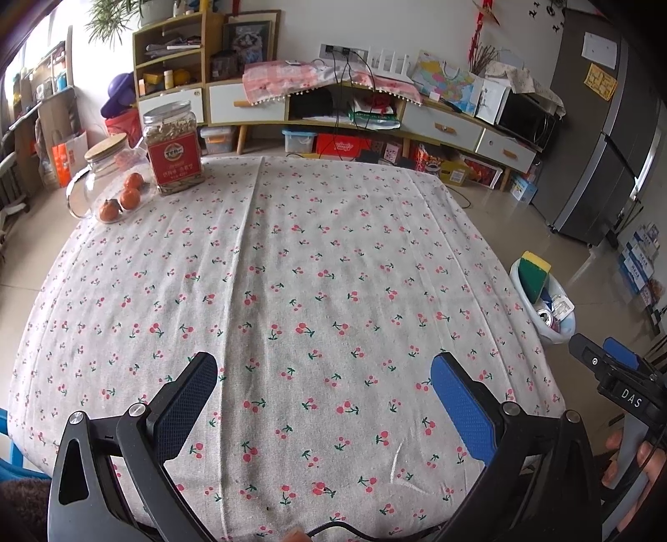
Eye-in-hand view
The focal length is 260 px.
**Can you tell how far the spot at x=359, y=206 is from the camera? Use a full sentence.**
From where the picture was taken, the spot at x=359, y=206 is about 15.3 inches away.

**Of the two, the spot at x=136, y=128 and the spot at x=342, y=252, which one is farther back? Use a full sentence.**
Comparing the spot at x=136, y=128 with the spot at x=342, y=252, the object at greater depth is the spot at x=136, y=128.

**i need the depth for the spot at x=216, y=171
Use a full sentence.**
Seen from the camera, the spot at x=216, y=171 lies at a depth of 16.2 inches.

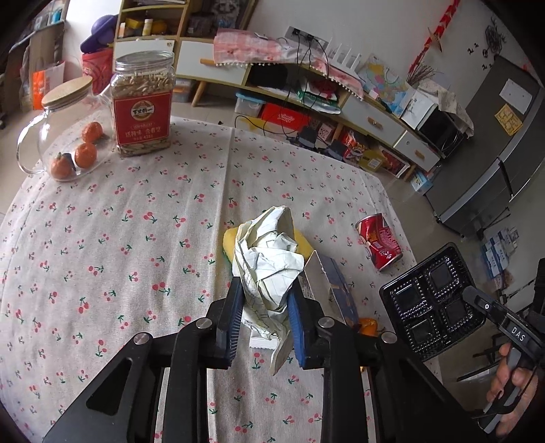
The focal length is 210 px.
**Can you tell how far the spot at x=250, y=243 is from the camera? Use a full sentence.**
From where the picture was taken, the spot at x=250, y=243 is about 4.8 inches away.

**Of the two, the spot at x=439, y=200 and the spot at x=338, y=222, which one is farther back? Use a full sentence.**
Comparing the spot at x=439, y=200 with the spot at x=338, y=222, the object at greater depth is the spot at x=439, y=200.

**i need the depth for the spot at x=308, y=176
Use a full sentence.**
Seen from the camera, the spot at x=308, y=176 lies at a depth of 14.4 inches.

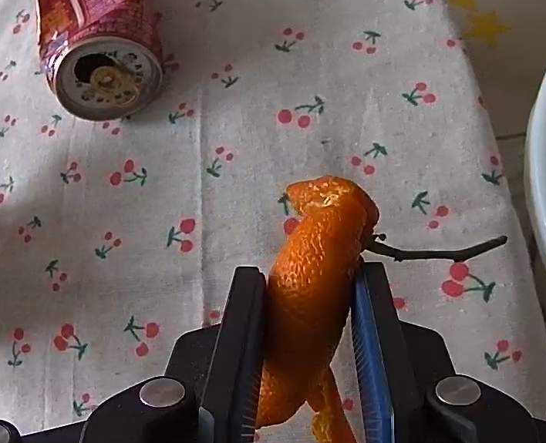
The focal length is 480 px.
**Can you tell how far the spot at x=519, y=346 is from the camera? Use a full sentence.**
From where the picture was taken, the spot at x=519, y=346 is about 6.9 inches away.

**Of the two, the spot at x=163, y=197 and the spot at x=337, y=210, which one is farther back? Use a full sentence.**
Comparing the spot at x=163, y=197 with the spot at x=337, y=210, the object at greater depth is the spot at x=163, y=197.

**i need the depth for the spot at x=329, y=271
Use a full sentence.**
Seen from the camera, the spot at x=329, y=271 lies at a depth of 4.4 inches.

